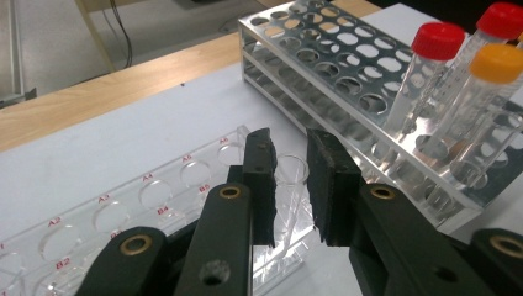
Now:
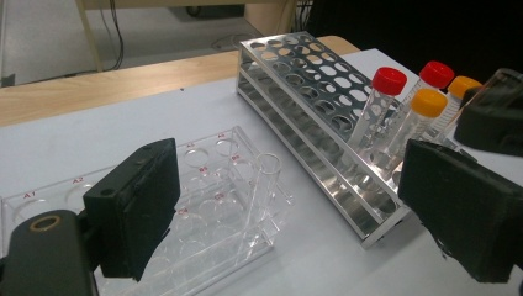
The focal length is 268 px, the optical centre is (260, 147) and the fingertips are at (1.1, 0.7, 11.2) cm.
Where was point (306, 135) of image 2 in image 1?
[329, 121]
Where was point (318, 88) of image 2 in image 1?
[338, 61]
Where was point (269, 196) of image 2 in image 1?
[294, 214]
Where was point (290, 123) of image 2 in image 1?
[308, 109]
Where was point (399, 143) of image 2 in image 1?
[453, 122]
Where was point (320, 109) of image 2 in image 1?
[342, 88]
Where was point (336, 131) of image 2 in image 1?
[366, 115]
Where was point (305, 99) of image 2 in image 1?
[322, 78]
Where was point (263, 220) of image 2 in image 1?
[291, 244]
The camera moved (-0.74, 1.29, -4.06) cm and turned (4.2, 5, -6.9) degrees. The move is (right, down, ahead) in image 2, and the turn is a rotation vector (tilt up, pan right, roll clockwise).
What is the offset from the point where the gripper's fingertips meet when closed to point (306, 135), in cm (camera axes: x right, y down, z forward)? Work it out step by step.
Same point in image 1: (329, 121)
Lens distortion: small
Without the rotation = (329, 121) rotated by (-4.2, -5, 6.9) degrees = (306, 148)
Parallax in y = 148 - 135 = 13 px
Pixels from centre = 148 - 147 = 1 px
Depth = (focal length · move down - pixels from centre · move ahead) / parallax = (268 · 1.29 - 1 · (-4.06)) / 13 = (345.72 - (-4.06)) / 13 = 349.78 / 13 = 26.9 cm
Right of the camera = (x - centre x) · depth / focal length = (306 - 260) · 26.9 / 268 = 4.6 cm
Down from the camera = (y - centre y) · depth / focal length = (135 - 147) · 26.9 / 268 = -1.2 cm
From the fingertips = (right, down, depth) - fingertips = (4.6, -1.2, 26.9) - (1.1, 0.7, 11.2) = (3.5, -1.9, 15.7) cm
Would closing now pinch that exact spot? no
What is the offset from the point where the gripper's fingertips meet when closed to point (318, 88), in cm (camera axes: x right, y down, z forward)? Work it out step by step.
Same point in image 1: (338, 61)
Lens distortion: small
Without the rotation = (338, 61) rotated by (-4.2, -5, 6.9) degrees = (320, 92)
Parallax in y = 92 - 88 = 4 px, too small to triangulate
Depth ≈ 26.5 cm
Right of the camera = (x - centre x) · depth / focal length = (318 - 260) · 26.5 / 268 = 5.7 cm
Down from the camera = (y - centre y) · depth / focal length = (88 - 147) · 26.5 / 268 = -5.8 cm
From the fingertips = (right, down, depth) - fingertips = (5.7, -5.8, 26.5) - (1.1, 0.7, 11.2) = (4.6, -6.5, 15.3) cm
Would closing now pinch that exact spot? no
